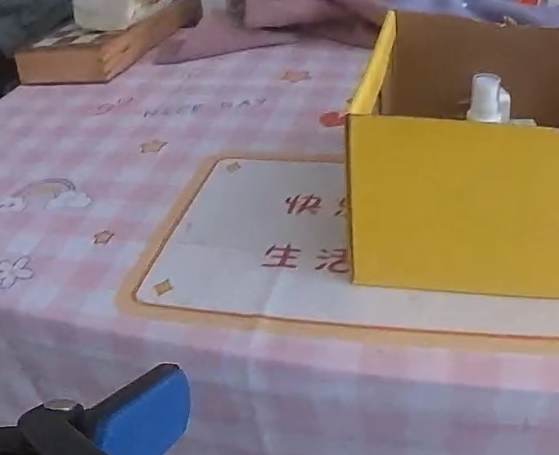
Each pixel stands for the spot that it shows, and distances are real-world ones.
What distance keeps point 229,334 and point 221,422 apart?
0.225 feet

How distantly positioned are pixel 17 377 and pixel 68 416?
402 millimetres

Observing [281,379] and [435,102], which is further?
[435,102]

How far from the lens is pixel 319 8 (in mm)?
744

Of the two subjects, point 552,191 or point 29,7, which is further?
point 29,7

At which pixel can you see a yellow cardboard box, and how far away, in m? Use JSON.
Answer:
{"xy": [543, 211], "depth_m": 0.319}

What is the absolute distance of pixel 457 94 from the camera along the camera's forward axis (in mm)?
508

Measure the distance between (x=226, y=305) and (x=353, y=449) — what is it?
4.78 inches

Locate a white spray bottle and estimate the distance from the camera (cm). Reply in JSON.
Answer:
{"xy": [485, 98], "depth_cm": 34.8}

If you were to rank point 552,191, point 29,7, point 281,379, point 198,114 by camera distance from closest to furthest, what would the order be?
point 552,191, point 281,379, point 198,114, point 29,7

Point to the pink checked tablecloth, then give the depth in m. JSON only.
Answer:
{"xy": [85, 203], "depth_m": 0.499}

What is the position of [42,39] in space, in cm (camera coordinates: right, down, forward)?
(-33.2, -25.1, 76.8)

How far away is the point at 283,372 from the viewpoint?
343 millimetres

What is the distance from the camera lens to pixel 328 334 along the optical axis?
13.97 inches

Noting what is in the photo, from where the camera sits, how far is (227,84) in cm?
68.6

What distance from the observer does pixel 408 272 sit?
370 mm

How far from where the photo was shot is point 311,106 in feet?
2.023

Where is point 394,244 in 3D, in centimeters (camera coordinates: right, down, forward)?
(6.8, 1.0, 36.0)

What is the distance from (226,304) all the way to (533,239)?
0.192 meters

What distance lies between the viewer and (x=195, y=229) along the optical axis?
0.455 m
